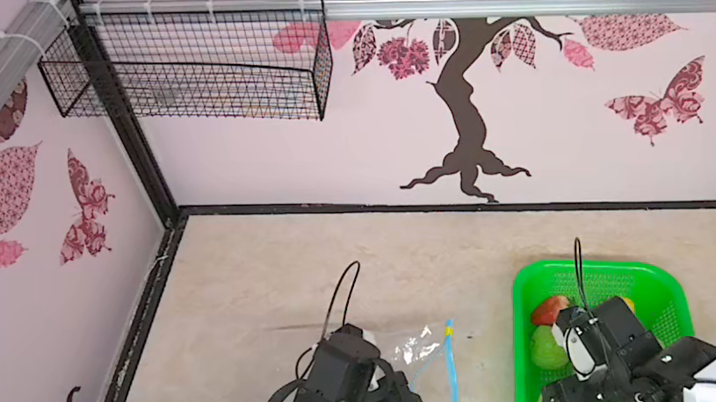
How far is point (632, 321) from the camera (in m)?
0.688
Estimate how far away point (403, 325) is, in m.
1.073
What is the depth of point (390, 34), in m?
1.017
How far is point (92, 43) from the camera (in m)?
0.966
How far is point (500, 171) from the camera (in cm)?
122.6
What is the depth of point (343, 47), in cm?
102.5
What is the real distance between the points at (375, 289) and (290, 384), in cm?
49.6
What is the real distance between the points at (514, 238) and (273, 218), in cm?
47.4
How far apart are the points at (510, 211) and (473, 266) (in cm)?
15.4
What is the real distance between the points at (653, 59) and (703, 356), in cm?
62.0
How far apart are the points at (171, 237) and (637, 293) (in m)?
0.892
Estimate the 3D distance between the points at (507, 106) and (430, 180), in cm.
21.0
